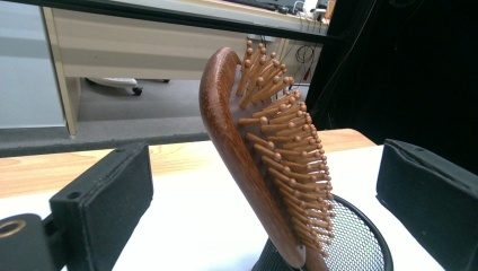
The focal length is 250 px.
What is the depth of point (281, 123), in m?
0.10
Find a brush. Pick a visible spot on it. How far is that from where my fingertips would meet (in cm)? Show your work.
Where the fingertips would meet: at (260, 151), depth ≈ 11.4 cm
Brush: at (260, 129), depth ≈ 9.1 cm
Ahead = object depth − fingertip depth = 9.1 − 11.4 = -2.3 cm
Right of the fingertips ≈ -0.2 cm
Down from the fingertips ≈ -1.0 cm
Total distance = √(ahead² + right² + down²) = √((-2.3)² + (-0.2)² + (-1.0)²) = 2.5 cm
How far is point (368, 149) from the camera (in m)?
0.51
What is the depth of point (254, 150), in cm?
9.5
